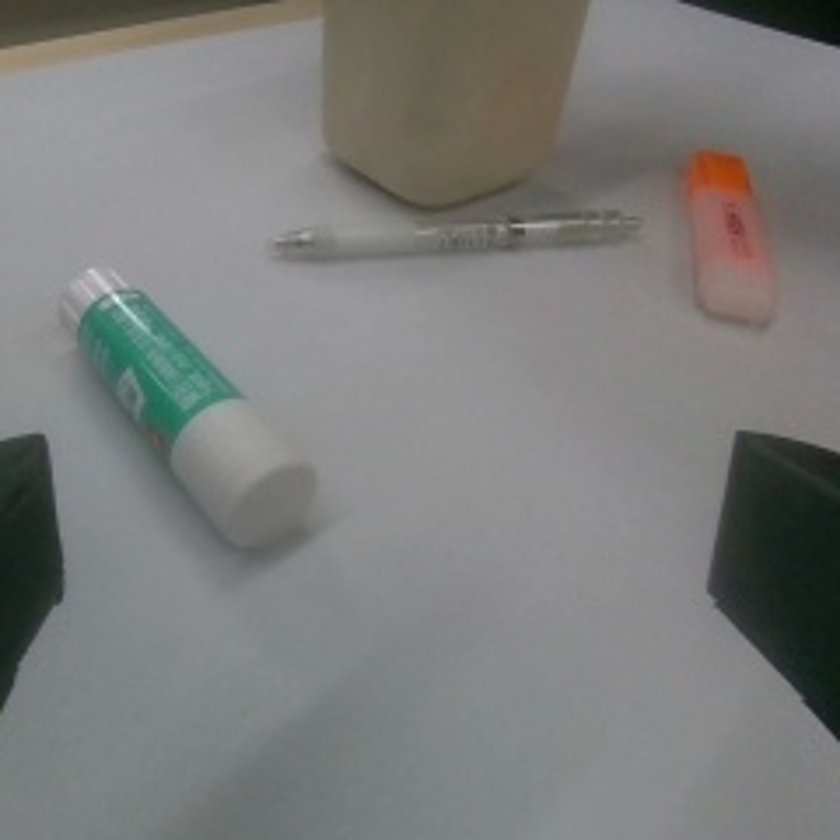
teleop here, will the glue stick @ [246, 477] fit between the pads at 6 cm open? -> Yes
Can you measure the highlighter @ [729, 264] to the pen @ [586, 225] (centimetres)? A rough figure will do. -> Somewhere around 5 cm.
For this photo, is the glue stick @ [246, 477] or the pen @ [586, 225] closer to the camera? -> Looks like the glue stick.
What's the depth to the highlighter @ [729, 264] (centimetres)? A rough figure will do. -> Around 27 cm.
